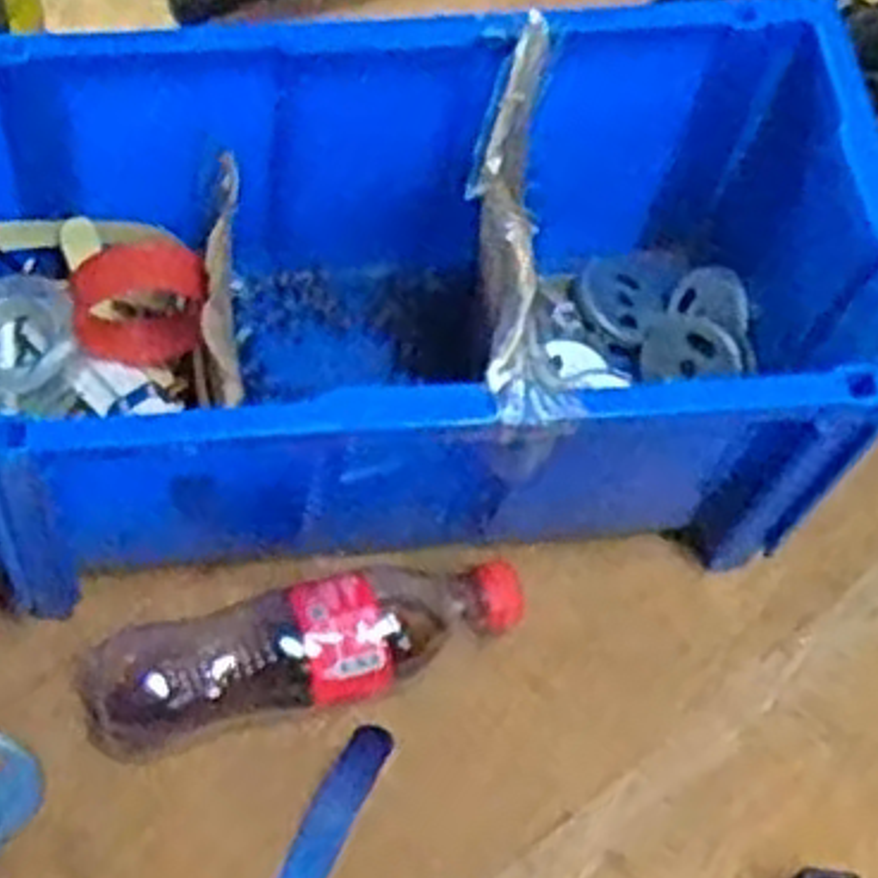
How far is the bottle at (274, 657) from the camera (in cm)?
63.3
